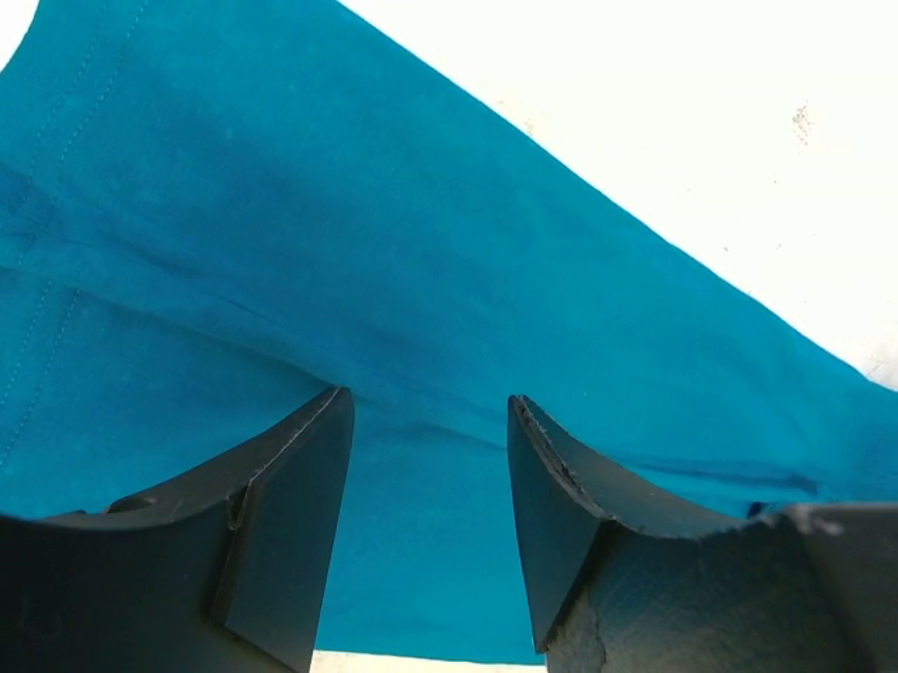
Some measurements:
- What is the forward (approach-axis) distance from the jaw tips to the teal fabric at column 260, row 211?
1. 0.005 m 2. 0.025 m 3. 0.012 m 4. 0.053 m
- 4. 0.053 m
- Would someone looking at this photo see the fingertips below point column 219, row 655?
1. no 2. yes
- 1. no
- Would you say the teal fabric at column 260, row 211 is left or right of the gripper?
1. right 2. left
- 2. left
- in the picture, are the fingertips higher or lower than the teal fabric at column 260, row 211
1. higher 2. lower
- 2. lower
